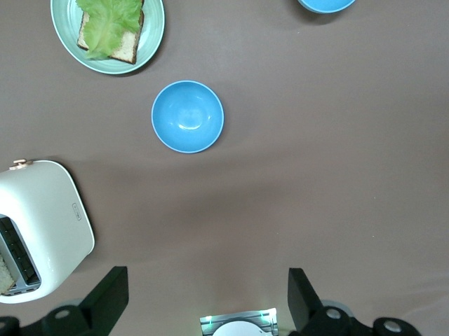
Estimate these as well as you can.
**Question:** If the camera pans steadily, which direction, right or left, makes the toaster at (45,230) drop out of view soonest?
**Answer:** right

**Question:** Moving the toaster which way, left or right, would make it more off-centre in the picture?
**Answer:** left

